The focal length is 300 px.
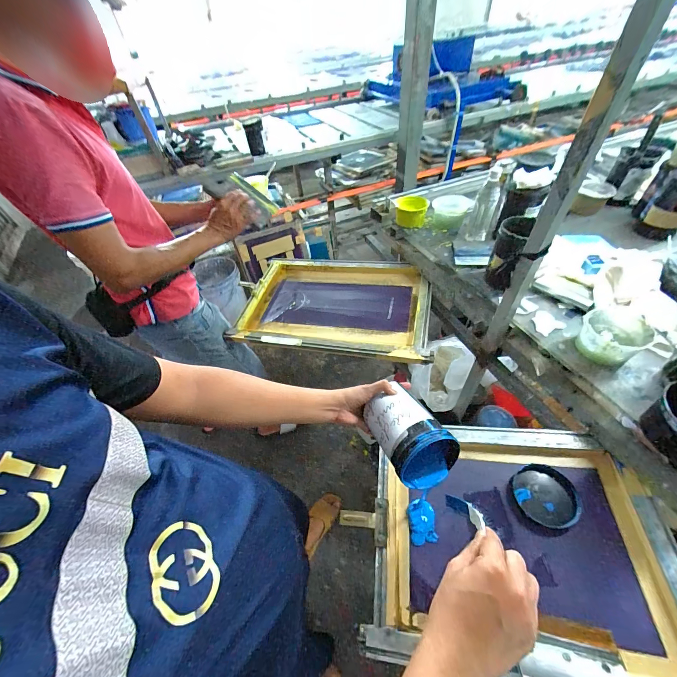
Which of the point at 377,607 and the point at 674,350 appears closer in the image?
the point at 377,607

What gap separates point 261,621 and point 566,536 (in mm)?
584

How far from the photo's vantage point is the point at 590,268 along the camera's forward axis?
789 millimetres

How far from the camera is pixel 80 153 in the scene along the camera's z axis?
0.550 metres

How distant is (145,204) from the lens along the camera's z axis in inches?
29.19

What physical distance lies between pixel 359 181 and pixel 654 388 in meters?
2.405

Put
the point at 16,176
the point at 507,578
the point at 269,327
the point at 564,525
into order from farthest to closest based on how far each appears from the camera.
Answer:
1. the point at 269,327
2. the point at 564,525
3. the point at 16,176
4. the point at 507,578

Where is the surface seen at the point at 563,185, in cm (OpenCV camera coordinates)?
(35.6, -24.2, 46.7)

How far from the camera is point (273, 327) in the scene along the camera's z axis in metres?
1.010

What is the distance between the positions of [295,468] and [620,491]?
3.791ft

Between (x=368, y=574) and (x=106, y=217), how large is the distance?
1.361 metres

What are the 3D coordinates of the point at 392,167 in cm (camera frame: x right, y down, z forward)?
(46.4, -146.5, 253.0)

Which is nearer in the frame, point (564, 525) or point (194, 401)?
point (194, 401)

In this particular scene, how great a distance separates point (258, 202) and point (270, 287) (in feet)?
1.186

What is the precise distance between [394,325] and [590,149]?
603 mm

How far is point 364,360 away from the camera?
1758 millimetres

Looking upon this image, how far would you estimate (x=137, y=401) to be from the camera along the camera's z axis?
323 millimetres

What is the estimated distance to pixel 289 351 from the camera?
1893 mm

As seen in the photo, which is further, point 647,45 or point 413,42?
point 413,42

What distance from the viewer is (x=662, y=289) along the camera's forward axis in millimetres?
752

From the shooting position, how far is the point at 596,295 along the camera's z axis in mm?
748

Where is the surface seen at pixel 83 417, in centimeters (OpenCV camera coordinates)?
(-18.9, 5.8, 21.9)

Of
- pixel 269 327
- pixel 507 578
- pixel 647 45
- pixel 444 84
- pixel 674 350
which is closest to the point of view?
pixel 507 578
